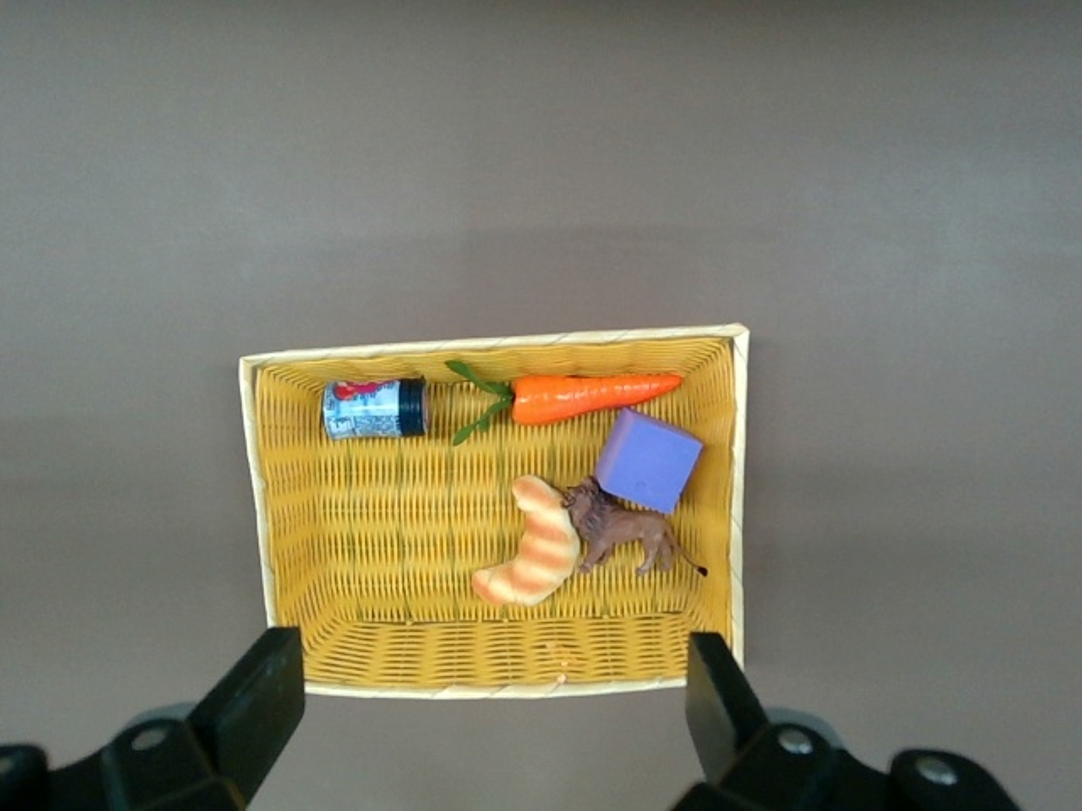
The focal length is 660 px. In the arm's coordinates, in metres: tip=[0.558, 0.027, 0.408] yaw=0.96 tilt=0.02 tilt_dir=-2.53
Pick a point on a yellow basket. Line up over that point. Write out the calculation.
Yellow basket: pixel (377, 527)
Spot straight below the gripper: (537, 426)
Error right in the image ≈ -0.144 m
Error up in the image ≈ -0.090 m
Image right, in the arm's axes = (cos(yaw), sin(yaw)) = (cos(0.96), sin(0.96)) = (0.574, 0.819)
Image up, in the arm's axes = (-sin(yaw), cos(yaw)) = (-0.819, 0.574)
Move = error right × image right + error up × image up = -0.144 × (0.574, 0.819) + (-0.090) × (-0.819, 0.574) = (-0.009, -0.170) m
Target = tip + move = (0.558, 0.027) + (-0.009, -0.170) = (0.549, -0.143) m
Length of the move = √((-0.009)² + (-0.170)²) = 0.170 m
Lined up to begin with (within 0.02 m)? 0.170 ≥ 0.02, so no
